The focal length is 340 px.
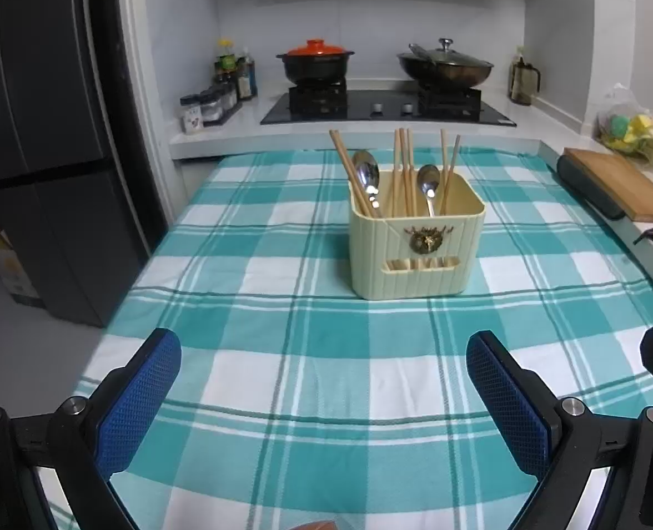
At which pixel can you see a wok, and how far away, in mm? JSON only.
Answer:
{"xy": [447, 67], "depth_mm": 831}

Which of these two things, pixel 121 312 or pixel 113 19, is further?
pixel 113 19

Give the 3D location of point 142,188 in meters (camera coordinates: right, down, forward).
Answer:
(-0.519, -0.207, 0.850)

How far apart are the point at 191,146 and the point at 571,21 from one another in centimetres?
127.4

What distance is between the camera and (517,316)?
0.398 m

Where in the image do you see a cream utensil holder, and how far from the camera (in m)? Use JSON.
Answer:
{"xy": [416, 251], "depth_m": 0.388}

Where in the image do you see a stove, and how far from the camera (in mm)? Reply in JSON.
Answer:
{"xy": [388, 106], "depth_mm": 982}

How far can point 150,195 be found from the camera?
86.2 centimetres

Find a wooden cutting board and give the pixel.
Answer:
[624, 190]

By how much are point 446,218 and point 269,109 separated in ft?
2.897

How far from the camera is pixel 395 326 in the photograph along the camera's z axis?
1.337 ft

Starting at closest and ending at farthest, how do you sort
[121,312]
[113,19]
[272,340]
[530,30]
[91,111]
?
[272,340] < [121,312] < [113,19] < [91,111] < [530,30]

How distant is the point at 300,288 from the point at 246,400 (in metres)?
0.179

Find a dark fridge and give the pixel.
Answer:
(30, 117)

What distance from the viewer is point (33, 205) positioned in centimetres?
91.9

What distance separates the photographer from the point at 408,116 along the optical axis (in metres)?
0.887

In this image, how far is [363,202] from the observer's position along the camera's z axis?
1.426ft

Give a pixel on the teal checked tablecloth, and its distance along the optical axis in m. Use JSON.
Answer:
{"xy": [297, 367], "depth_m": 0.368}

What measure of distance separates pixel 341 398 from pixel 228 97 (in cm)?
100.5

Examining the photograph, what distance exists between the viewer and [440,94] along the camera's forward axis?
3.130ft

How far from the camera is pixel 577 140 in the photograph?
0.773m

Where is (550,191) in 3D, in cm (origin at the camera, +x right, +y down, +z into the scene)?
(51.4, -15.7, 65.1)

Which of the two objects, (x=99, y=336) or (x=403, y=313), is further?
(x=99, y=336)
